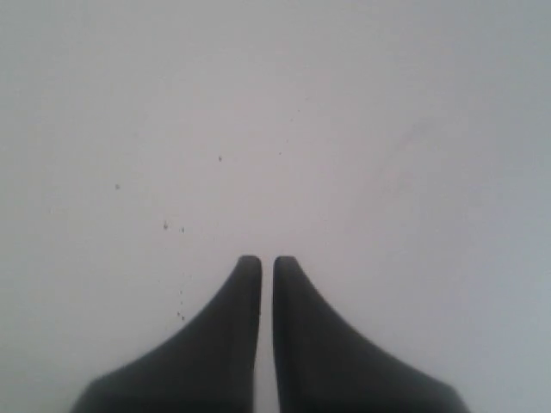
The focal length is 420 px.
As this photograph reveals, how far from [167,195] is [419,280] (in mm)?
384

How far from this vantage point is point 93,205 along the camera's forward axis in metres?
0.617

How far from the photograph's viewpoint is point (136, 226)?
618 mm

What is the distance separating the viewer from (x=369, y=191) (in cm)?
61.4

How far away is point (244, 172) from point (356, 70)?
8.66 inches

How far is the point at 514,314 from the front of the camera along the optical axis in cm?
61.0

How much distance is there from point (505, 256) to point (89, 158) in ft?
2.011

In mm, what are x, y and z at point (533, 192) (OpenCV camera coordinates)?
(371, 7, 613)

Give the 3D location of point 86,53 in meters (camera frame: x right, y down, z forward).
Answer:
(-0.269, -0.192, 0.614)

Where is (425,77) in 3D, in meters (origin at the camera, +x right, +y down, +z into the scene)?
(0.219, -0.159, 0.616)

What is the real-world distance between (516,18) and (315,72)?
0.981ft

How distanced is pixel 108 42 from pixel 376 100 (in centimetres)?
39.4

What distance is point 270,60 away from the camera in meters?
0.615

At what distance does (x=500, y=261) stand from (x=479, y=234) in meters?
0.048

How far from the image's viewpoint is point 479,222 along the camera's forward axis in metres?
0.612

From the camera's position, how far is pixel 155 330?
24.25 inches

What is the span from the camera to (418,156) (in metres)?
0.614

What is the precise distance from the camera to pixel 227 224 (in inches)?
24.27
